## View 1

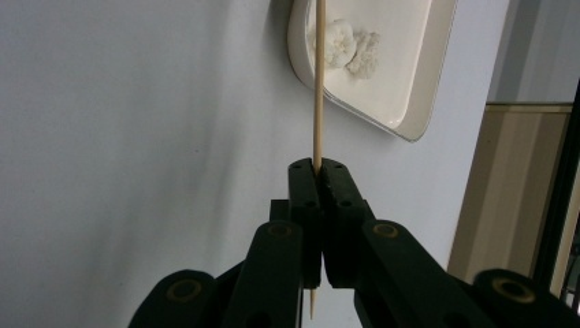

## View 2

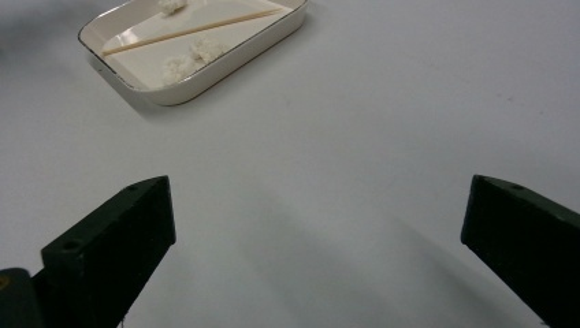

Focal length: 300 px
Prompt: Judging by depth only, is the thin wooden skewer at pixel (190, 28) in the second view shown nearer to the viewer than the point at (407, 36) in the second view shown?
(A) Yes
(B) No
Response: B

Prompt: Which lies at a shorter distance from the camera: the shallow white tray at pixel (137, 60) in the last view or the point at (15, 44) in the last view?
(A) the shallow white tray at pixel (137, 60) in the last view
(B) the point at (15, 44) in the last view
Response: A

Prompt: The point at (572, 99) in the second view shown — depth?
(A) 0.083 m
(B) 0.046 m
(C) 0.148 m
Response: C

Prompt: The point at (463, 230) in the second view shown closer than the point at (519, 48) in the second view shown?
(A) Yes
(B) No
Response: A

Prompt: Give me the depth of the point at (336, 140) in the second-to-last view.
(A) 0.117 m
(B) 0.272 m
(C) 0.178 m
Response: C

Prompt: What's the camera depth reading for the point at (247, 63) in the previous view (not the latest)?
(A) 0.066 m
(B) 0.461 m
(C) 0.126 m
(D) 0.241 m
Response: C

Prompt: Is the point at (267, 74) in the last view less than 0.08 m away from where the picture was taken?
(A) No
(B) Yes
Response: A

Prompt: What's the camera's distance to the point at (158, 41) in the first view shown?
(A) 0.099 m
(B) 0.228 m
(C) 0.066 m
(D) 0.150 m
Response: A

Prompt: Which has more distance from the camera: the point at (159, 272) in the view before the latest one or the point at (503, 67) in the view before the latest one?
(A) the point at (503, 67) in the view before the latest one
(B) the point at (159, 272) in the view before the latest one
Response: A

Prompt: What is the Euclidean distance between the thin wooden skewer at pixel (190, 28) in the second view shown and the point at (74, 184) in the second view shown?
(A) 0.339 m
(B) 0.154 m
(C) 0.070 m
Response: B

